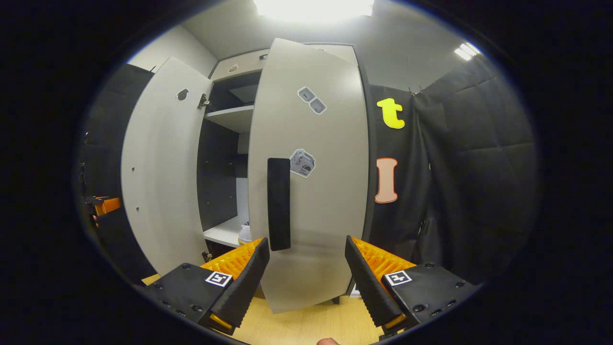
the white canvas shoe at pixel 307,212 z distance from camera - no white canvas shoe in view
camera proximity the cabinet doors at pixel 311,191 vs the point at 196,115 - the cabinet doors at pixel 311,191
